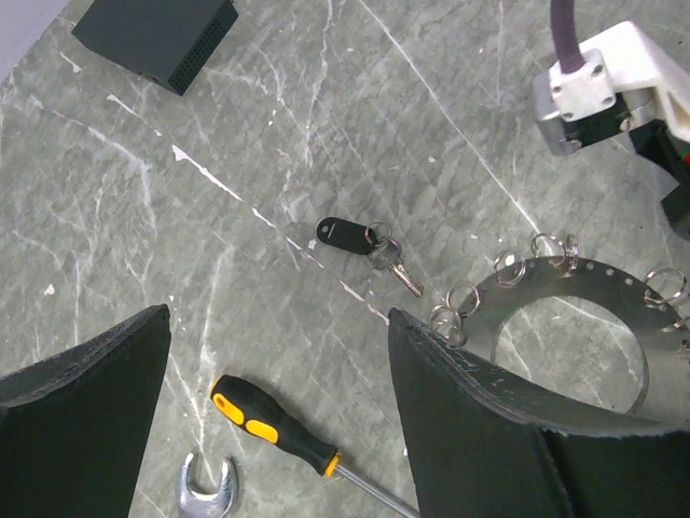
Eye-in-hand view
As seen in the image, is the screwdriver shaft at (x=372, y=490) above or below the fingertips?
below
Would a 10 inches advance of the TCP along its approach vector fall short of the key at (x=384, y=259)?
nope
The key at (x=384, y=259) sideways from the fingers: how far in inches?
right: 2.7 inches
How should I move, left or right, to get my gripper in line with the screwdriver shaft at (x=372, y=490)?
right
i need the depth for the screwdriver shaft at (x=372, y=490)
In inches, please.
11.8 inches
